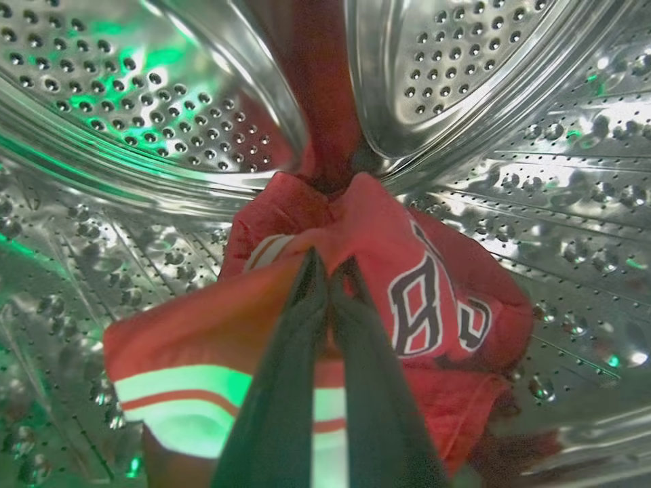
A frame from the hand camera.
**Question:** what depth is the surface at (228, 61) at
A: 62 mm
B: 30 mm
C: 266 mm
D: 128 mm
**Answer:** C

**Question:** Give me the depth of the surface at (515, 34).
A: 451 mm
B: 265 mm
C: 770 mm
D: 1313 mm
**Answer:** B

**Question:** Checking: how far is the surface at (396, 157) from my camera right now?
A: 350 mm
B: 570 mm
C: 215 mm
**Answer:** A

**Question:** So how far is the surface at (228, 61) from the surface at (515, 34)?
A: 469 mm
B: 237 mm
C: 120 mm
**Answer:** B

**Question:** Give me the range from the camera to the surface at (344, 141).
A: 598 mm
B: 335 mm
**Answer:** B

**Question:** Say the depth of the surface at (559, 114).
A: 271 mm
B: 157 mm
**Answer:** A

